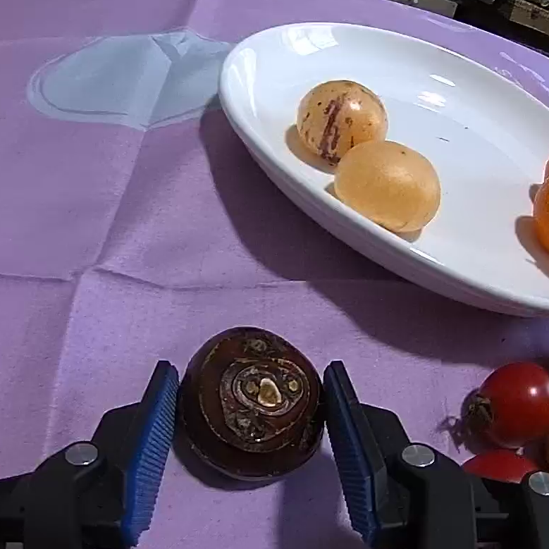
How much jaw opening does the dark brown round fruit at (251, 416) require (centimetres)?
about 3.7 centimeters
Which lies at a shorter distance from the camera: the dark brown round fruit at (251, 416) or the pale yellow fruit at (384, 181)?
the dark brown round fruit
